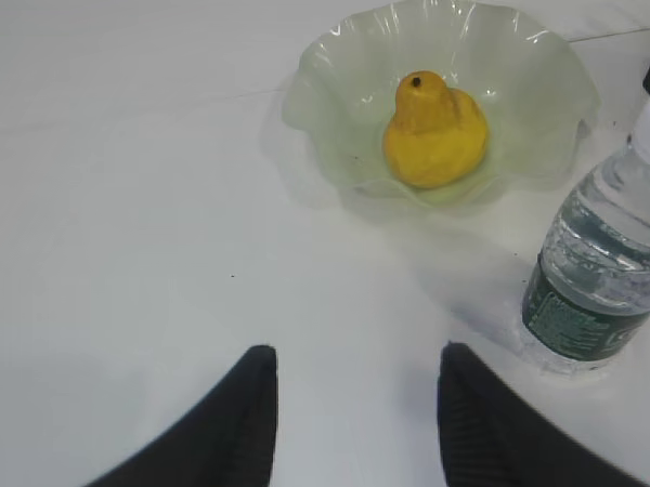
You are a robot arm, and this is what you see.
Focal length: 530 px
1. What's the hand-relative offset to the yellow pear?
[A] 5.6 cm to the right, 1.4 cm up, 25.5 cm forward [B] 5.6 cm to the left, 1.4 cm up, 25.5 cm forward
A
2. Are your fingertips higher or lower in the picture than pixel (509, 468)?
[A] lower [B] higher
B
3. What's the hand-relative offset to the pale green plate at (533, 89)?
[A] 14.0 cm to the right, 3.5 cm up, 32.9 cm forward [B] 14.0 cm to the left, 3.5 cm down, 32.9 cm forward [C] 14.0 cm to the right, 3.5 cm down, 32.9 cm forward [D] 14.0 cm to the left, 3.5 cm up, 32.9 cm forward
A
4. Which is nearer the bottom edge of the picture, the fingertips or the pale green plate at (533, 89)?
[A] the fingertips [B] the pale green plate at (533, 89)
A
